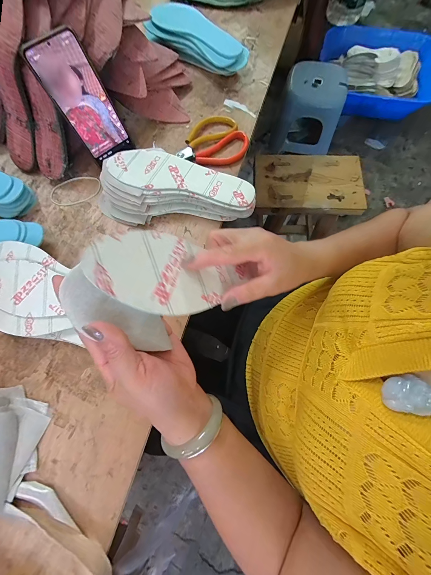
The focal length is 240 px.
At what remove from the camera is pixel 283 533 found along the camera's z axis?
249mm

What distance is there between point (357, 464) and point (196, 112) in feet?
1.87

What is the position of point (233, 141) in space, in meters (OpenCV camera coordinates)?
(0.032, -0.269, 0.442)

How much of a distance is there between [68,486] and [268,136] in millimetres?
1516

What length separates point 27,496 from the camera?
0.29 m

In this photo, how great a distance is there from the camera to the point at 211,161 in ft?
1.39

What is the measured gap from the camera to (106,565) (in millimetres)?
266

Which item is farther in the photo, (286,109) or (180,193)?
(286,109)

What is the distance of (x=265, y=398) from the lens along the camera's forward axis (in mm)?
311

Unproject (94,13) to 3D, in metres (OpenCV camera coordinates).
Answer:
(-0.182, -0.411, 0.360)

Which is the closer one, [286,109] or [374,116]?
[286,109]

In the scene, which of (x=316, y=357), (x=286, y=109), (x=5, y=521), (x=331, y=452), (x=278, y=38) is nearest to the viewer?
(x=331, y=452)

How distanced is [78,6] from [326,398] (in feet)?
1.97

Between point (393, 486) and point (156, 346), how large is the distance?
196 mm

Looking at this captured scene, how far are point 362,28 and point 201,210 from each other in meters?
1.87

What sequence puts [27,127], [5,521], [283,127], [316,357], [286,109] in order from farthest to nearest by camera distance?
[283,127]
[286,109]
[27,127]
[5,521]
[316,357]

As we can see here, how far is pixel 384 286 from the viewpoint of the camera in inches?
8.39

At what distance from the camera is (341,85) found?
1034 millimetres

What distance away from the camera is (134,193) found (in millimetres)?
366

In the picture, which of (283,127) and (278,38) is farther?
(283,127)

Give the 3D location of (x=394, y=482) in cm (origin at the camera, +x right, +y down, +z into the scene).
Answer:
(11.5, 12.6, 15.5)

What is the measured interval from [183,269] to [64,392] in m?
0.26

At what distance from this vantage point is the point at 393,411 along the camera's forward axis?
179 mm
